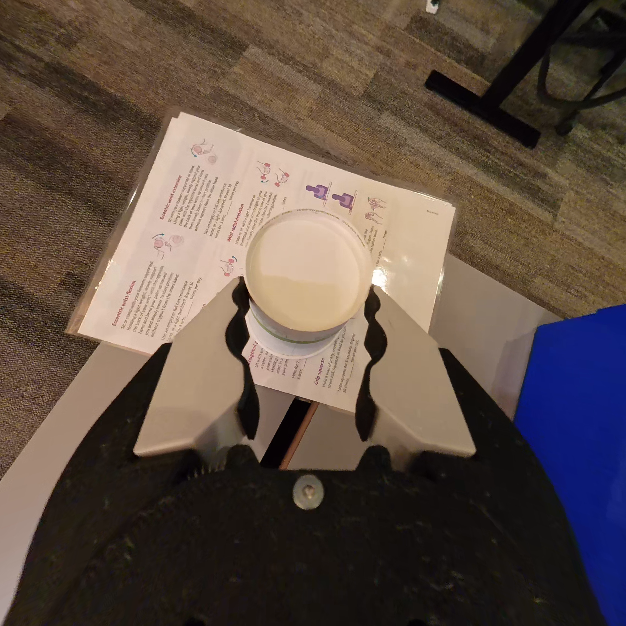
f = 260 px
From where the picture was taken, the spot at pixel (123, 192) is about 36 in away.
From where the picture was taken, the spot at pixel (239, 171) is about 10 in away.
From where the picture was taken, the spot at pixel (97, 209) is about 35 in away.
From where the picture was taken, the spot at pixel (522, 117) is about 48 in away.
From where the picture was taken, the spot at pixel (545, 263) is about 43 in away.
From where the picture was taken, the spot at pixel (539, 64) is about 49 in away.
